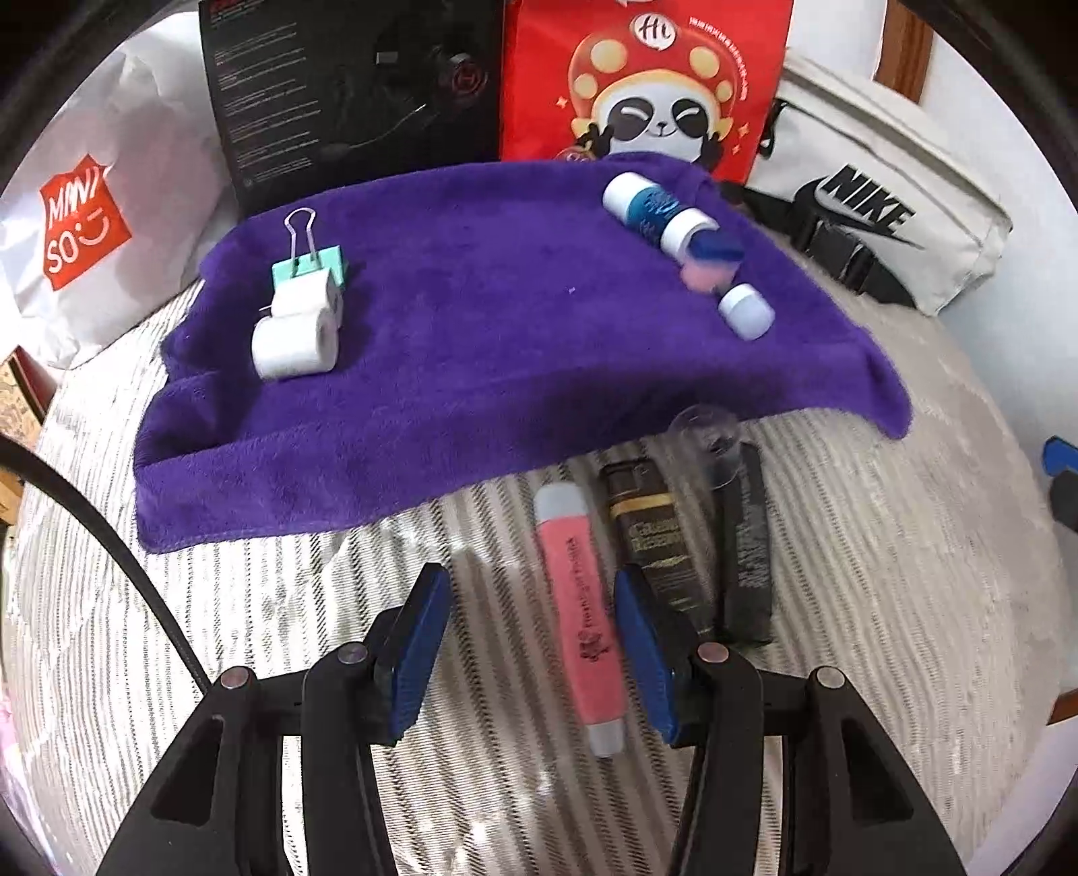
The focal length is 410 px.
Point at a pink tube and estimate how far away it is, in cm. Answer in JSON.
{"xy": [589, 655], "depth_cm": 11.0}
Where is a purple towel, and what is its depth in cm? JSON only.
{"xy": [514, 333], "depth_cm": 18.1}
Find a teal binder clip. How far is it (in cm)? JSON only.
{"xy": [312, 259], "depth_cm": 18.2}
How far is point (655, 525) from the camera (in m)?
0.132
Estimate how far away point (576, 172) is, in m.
0.232
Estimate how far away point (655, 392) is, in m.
0.135
